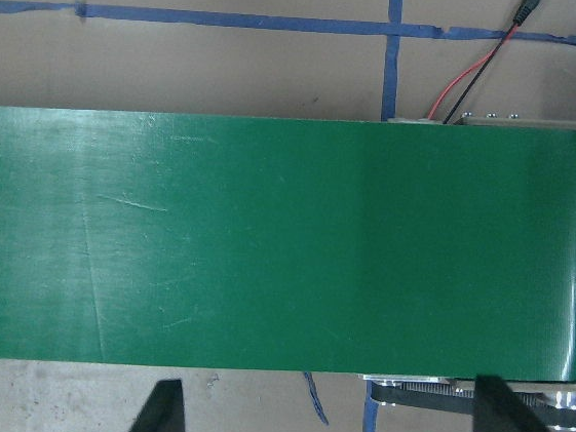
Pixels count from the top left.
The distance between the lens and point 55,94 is 0.36 metres.
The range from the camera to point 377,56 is 0.36 metres.
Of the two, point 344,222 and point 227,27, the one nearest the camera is point 344,222.
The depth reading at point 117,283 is 0.28 metres.
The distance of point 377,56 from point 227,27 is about 0.11 metres.
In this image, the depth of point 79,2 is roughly 0.36 metres.
